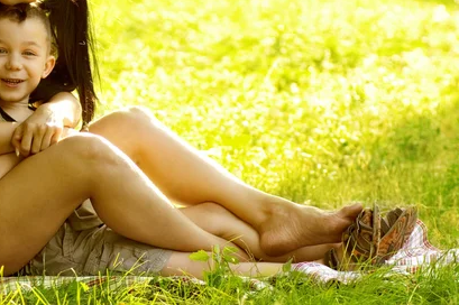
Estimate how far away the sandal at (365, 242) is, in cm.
652.0
